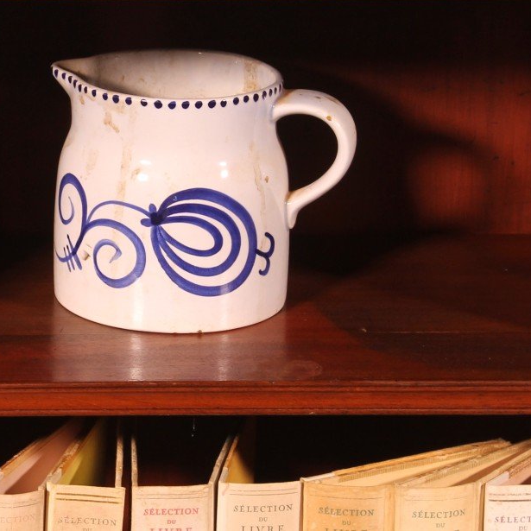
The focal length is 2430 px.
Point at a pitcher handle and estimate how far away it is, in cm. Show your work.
Pixel: (337, 127)
Opposite edges: (292, 226), (320, 92)
Apparent span = √((320 − 292)² + (226 − 92)²) = 137 px
Actual span ≈ 8.0 cm
Distance from the camera = focal length × actual span ÷ apparent span = 2430 × 8.0 ÷ 137 = 141.9 cm
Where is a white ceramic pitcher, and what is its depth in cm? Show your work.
Pixel: (180, 189)
Opposite edges: (135, 328), (225, 53)
Apparent span = √((225 − 135)² + (328 − 53)²) = 289 px
Actual span ≈ 16.9 cm
Distance from the camera = focal length × actual span ÷ apparent span = 2430 × 16.9 ÷ 289 = 142.1 cm
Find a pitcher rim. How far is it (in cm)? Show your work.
Pixel: (167, 100)
Opposite edges: (53, 75), (282, 88)
Apparent span = √((282 − 53)² + (88 − 75)²) = 229 px
Actual span ≈ 13.3 cm
Distance from the camera = focal length × actual span ÷ apparent span = 2430 × 13.3 ÷ 229 = 141.1 cm
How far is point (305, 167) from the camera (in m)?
1.653
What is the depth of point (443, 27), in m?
1.632
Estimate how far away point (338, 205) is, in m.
1.656
